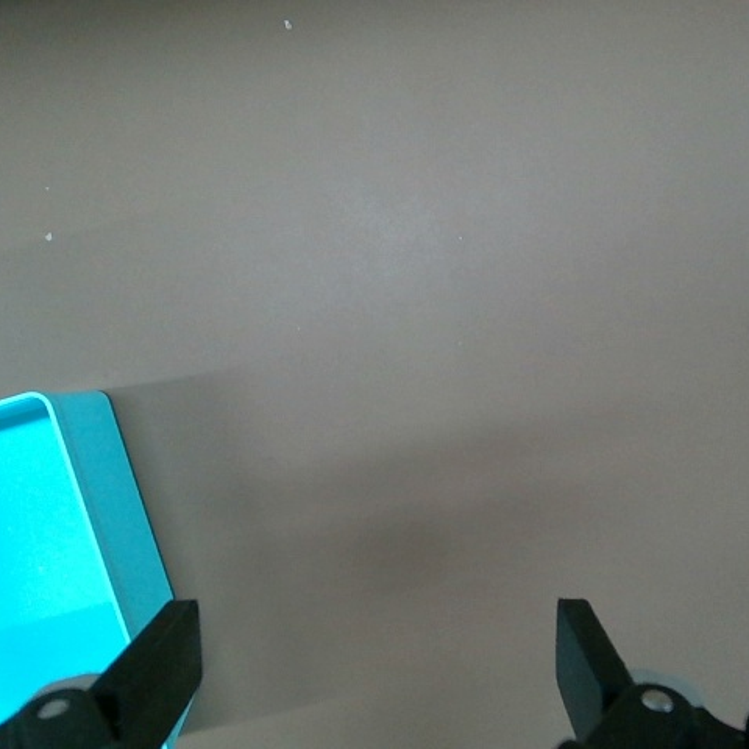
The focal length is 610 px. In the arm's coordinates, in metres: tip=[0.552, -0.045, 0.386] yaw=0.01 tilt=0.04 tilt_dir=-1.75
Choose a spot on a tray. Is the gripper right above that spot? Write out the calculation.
Tray: pixel (86, 468)
Spot straight below the gripper: (410, 395)
Offset right in the picture ≈ -0.257 m
Offset up in the picture ≈ -0.041 m
Picture right, in the arm's axes = (cos(yaw), sin(yaw)) = (cos(0.01), sin(0.01)) = (1.000, 0.010)
Picture up, in the arm's axes = (-sin(yaw), cos(yaw)) = (-0.010, 1.000)
Move = offset right * picture right + offset up * picture up = -0.257 * (1.000, 0.010) + (-0.041) * (-0.010, 1.000) = (-0.257, -0.044) m
Goal = tip + move = (0.552, -0.045) + (-0.257, -0.044) = (0.295, -0.089) m
Length of the move = sqrt((-0.257)^2 + (-0.044)^2) = 0.261 m
Lined up (within 0.02 m)? 0.261 >= 0.02, so no
